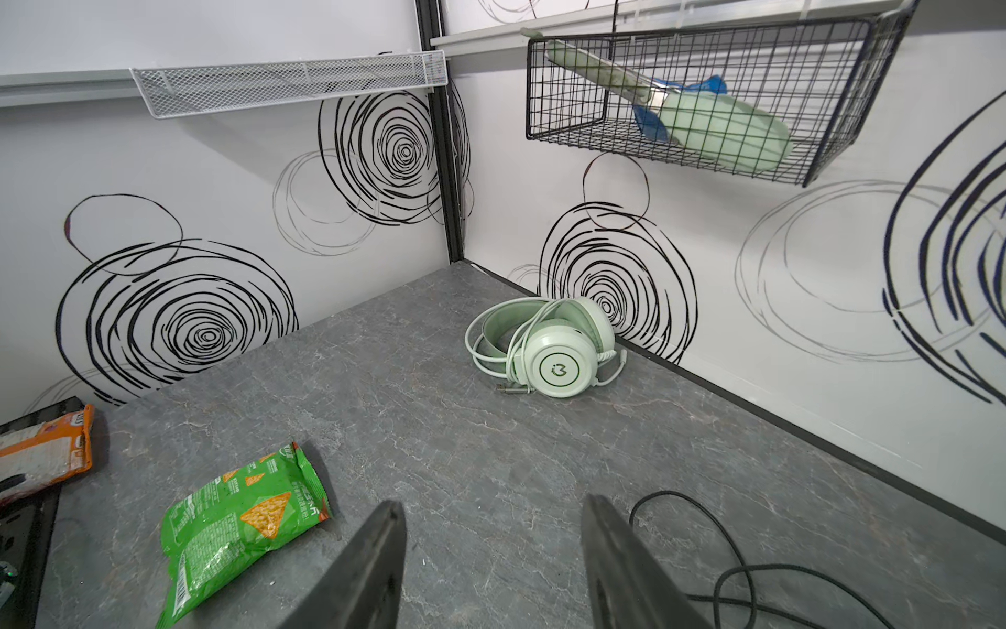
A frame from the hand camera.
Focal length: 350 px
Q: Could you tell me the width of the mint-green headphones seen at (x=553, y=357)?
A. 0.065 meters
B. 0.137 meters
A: B.
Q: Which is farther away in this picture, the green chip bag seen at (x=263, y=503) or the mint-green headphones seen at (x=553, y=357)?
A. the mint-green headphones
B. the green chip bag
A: A.
